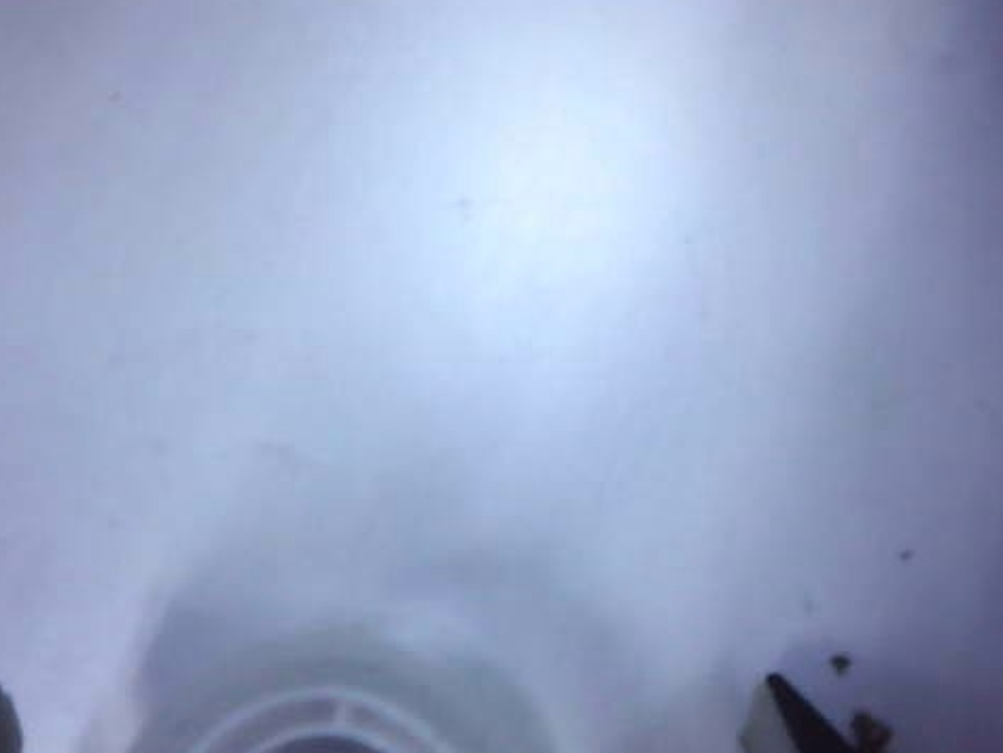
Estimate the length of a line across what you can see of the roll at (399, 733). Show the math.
Real size ~ 4.6 cm
Opposite edges: (141, 733), (543, 733)
Size in the image = 543 - 141 = 402 px
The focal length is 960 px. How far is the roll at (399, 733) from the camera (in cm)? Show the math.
Depth = focal length * real size / size in the image = 960 * 4.6 / 402 = 11.0 cm
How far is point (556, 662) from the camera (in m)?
0.104
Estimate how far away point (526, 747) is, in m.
0.103
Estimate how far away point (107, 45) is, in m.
0.127
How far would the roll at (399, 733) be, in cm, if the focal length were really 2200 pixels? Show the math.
Depth = focal length * real size / size in the image = 2200 * 4.6 / 402 = 25.2 cm
